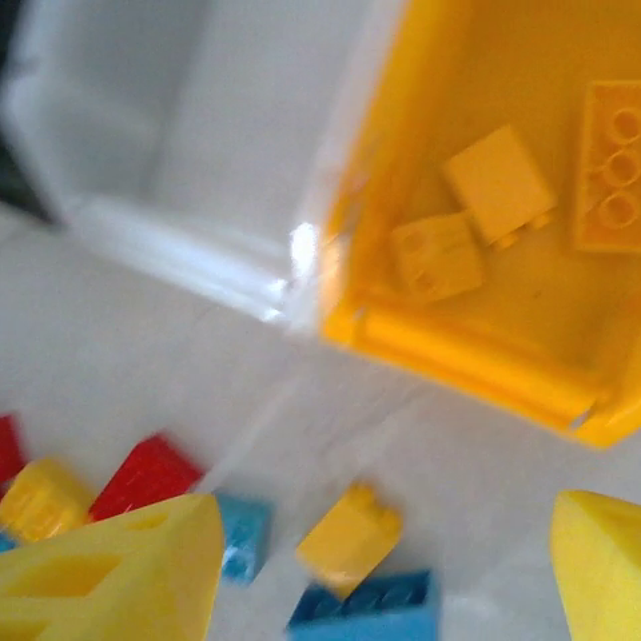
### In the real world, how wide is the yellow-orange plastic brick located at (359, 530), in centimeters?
approximately 3.1 cm

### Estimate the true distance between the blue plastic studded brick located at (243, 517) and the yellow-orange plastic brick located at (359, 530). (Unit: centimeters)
approximately 5.3 cm

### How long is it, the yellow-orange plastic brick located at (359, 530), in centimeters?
approximately 4.4 cm

